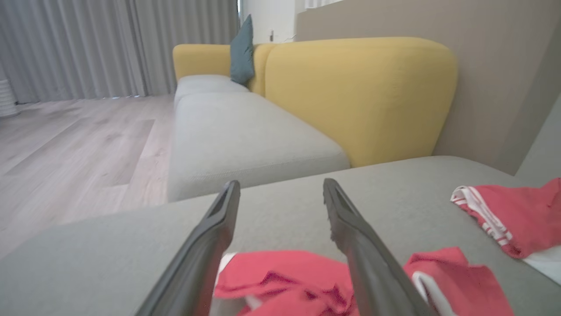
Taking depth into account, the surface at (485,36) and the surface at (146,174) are 154.9 cm apart.
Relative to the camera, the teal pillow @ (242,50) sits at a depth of 170.0 cm.
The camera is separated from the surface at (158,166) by 127.7 cm.
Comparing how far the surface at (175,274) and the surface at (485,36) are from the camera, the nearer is the surface at (175,274).
